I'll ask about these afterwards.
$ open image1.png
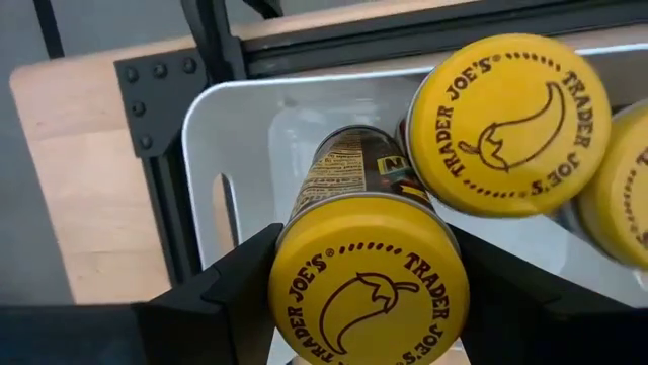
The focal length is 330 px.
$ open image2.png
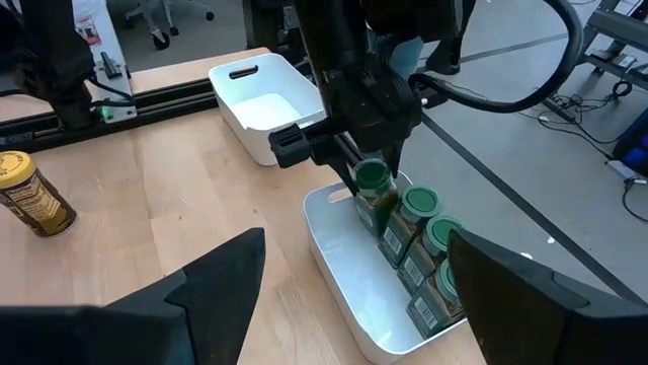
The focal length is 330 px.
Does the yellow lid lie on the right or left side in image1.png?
Right
